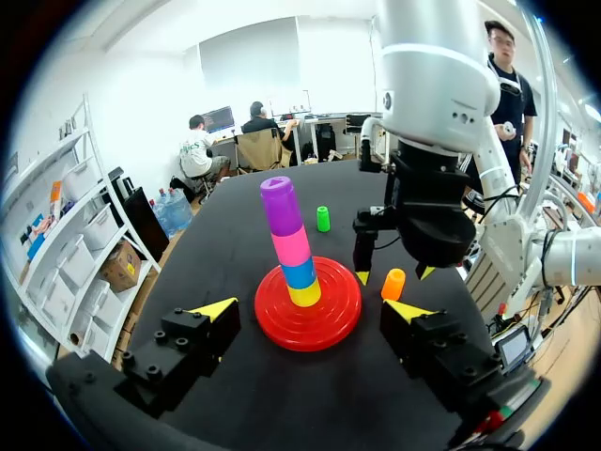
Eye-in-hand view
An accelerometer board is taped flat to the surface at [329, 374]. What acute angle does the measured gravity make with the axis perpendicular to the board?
0 degrees

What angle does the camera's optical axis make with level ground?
36 degrees

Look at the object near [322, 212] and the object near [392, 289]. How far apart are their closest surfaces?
19.5 cm

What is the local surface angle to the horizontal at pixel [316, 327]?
2 degrees

